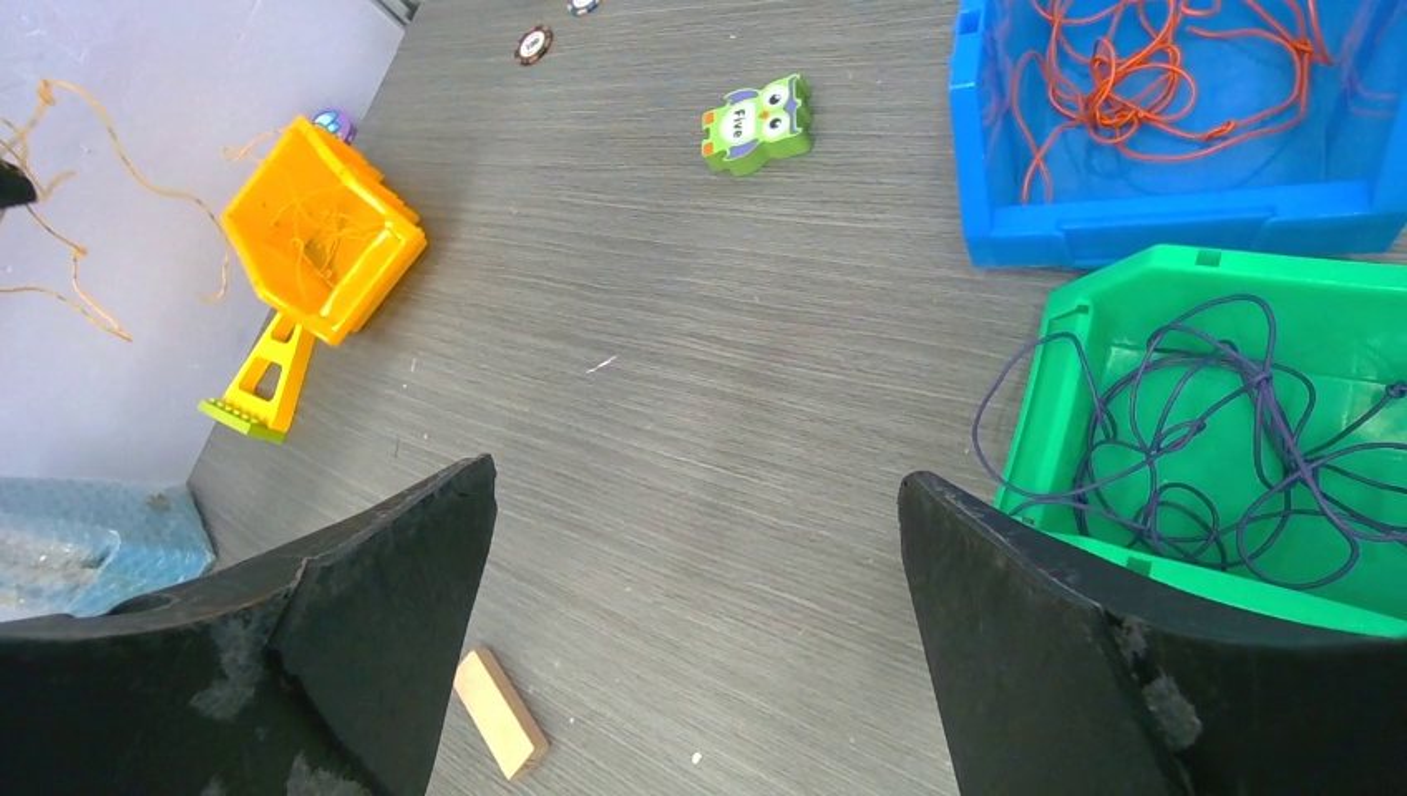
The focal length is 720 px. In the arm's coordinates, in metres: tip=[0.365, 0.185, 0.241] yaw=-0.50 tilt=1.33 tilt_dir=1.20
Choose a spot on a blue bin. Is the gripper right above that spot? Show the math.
Blue bin: at (1296, 191)
Going straight down, the gripper lands at: (926, 609)
Offset right in the picture ≈ 0.166 m
Offset up in the picture ≈ 0.135 m
Picture right, in the arm's axes = (cos(yaw), sin(yaw)) = (cos(-0.50), sin(-0.50)) = (0.878, -0.479)
Picture up, in the arm's axes = (-sin(yaw), cos(yaw)) = (0.479, 0.878)
Move = offset right · picture right + offset up · picture up = 0.166 · (0.878, -0.479) + 0.135 · (0.479, 0.878) = (0.210, 0.039) m
New position = tip + move = (0.365, 0.185) + (0.210, 0.039) = (0.575, 0.224) m
Length of the move = √(0.210² + 0.039²) = 0.214 m
Lined up (within 0.02 m)? 0.214 ≥ 0.02, so no
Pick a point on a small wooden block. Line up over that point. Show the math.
Small wooden block: at (515, 738)
Going straight down, the gripper lands at: (926, 609)
Offset right in the picture ≈ -0.230 m
Offset up in the picture ≈ -0.058 m
Picture right, in the arm's axes = (cos(yaw), sin(yaw)) = (cos(-0.50), sin(-0.50)) = (0.878, -0.479)
Picture up, in the arm's axes = (-sin(yaw), cos(yaw)) = (0.479, 0.878)
Move = offset right · picture right + offset up · picture up = -0.230 · (0.878, -0.479) + (-0.058) · (0.479, 0.878) = (-0.230, 0.059) m
New position = tip + move = (0.365, 0.185) + (-0.230, 0.059) = (0.135, 0.244) m
Length of the move = √((-0.230)² + 0.059²) = 0.237 m
Lined up already (within 0.02 m)? 0.237 ≥ 0.02, so no
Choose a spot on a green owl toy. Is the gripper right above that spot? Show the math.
Green owl toy: at (754, 128)
Going straight down, the gripper lands at: (926, 609)
Offset right in the picture ≈ -0.066 m
Offset up in the picture ≈ 0.292 m
Picture right, in the arm's axes = (cos(yaw), sin(yaw)) = (cos(-0.50), sin(-0.50)) = (0.878, -0.479)
Picture up, in the arm's axes = (-sin(yaw), cos(yaw)) = (0.479, 0.878)
Move = offset right · picture right + offset up · picture up = -0.066 · (0.878, -0.479) + 0.292 · (0.479, 0.878) = (0.082, 0.288) m
New position = tip + move = (0.365, 0.185) + (0.082, 0.288) = (0.447, 0.473) m
Length of the move = √(0.082² + 0.288²) = 0.299 m
Lined up (within 0.02 m)? 0.299 ≥ 0.02, so no
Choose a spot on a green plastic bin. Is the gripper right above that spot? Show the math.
Green plastic bin: at (1336, 299)
Going straight down, the gripper lands at: (926, 609)
Offset right in the picture ≈ 0.159 m
Offset up in the picture ≈ 0.081 m
Picture right, in the arm's axes = (cos(yaw), sin(yaw)) = (cos(-0.50), sin(-0.50)) = (0.878, -0.479)
Picture up, in the arm's axes = (-sin(yaw), cos(yaw)) = (0.479, 0.878)
Move = offset right · picture right + offset up · picture up = 0.159 · (0.878, -0.479) + 0.081 · (0.479, 0.878) = (0.178, -0.005) m
New position = tip + move = (0.365, 0.185) + (0.178, -0.005) = (0.543, 0.180) m
Length of the move = √(0.178² + (-0.005)²) = 0.178 m
Lined up (within 0.02 m)? 0.178 ≥ 0.02, so no
